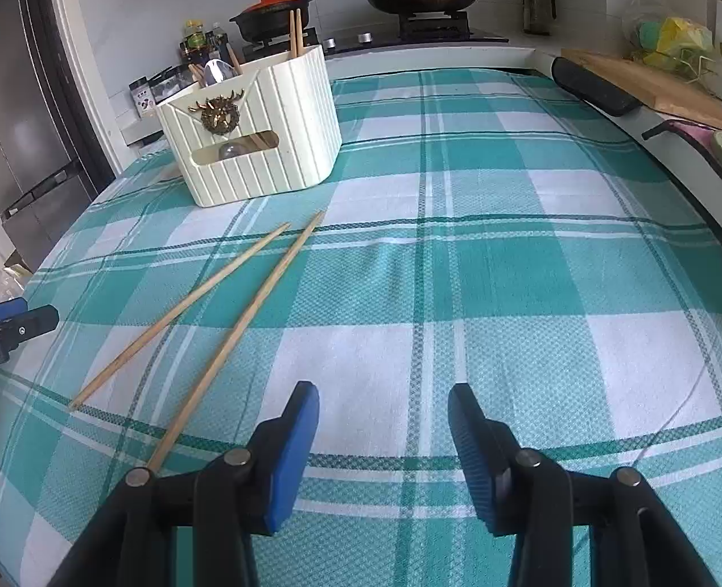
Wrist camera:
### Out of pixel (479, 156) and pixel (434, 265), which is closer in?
Pixel (434, 265).

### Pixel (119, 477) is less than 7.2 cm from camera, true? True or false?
False.

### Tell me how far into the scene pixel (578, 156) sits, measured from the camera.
29.5 cm.

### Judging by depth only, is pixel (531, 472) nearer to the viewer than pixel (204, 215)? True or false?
True.

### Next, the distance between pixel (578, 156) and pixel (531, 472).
35.0 cm.

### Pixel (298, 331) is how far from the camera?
20.6 cm.

